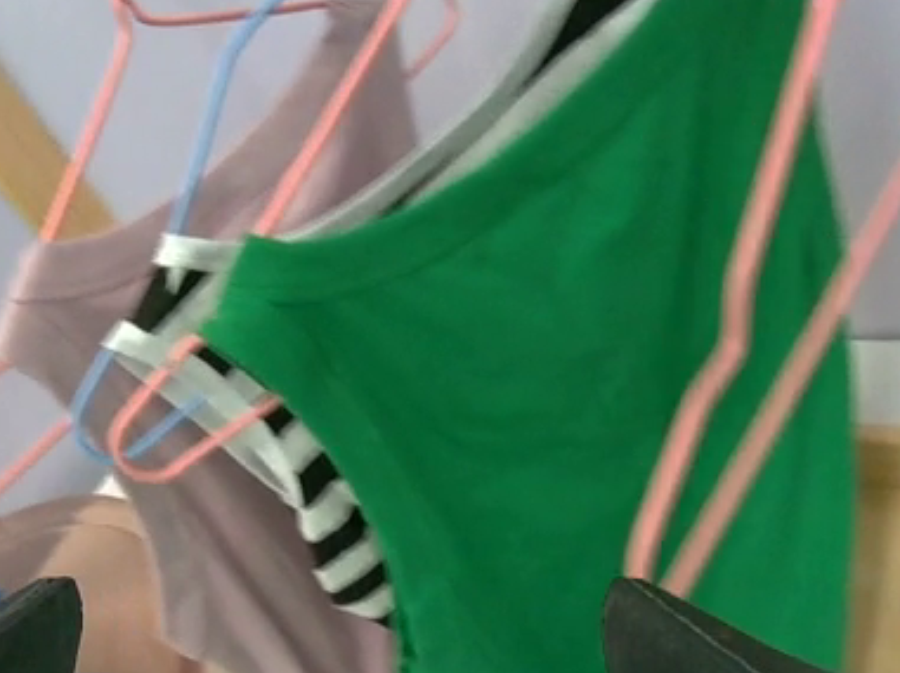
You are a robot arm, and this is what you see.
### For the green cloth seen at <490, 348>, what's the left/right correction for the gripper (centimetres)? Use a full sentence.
Centering the tool tip on the green cloth seen at <490, 348> calls for a sideways translation of 5.9 centimetres right.

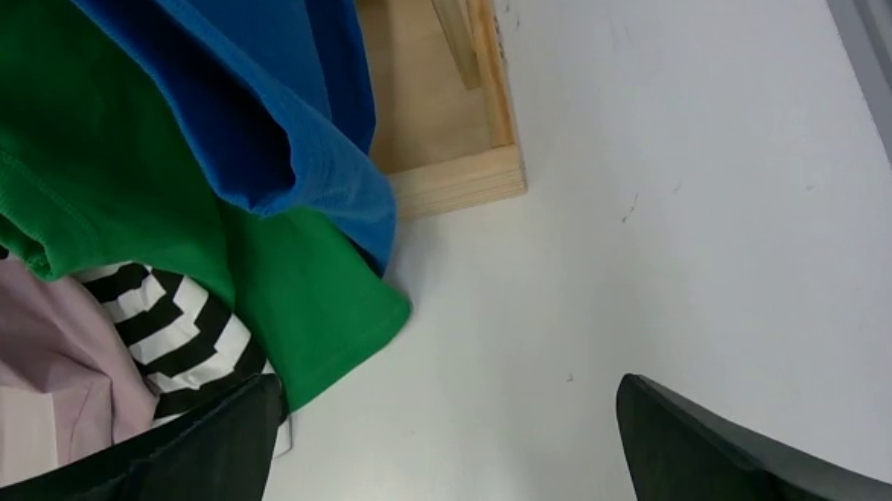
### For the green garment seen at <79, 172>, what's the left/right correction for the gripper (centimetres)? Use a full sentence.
Centering the tool tip on the green garment seen at <79, 172> calls for a sideways translation of 17.7 centimetres left.

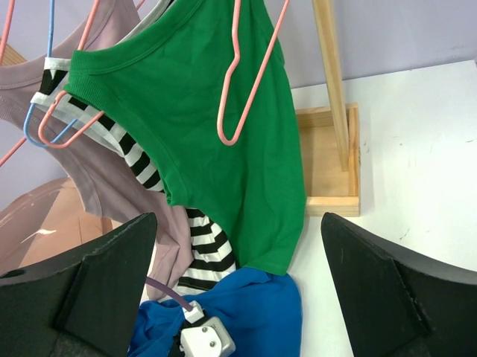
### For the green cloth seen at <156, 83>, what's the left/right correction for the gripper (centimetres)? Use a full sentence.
Centering the tool tip on the green cloth seen at <156, 83> calls for a sideways translation of 9.7 centimetres left.

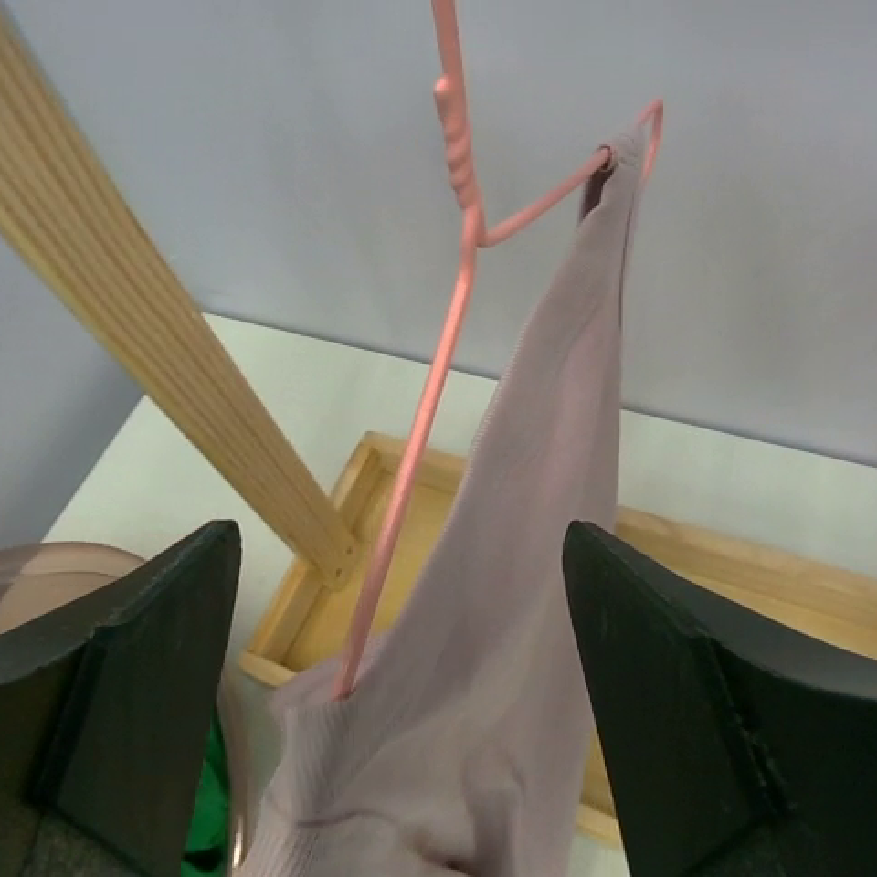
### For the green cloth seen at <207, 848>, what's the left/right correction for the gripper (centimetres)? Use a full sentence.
Centering the tool tip on the green cloth seen at <207, 848> calls for a sideways translation of 13.0 centimetres left.

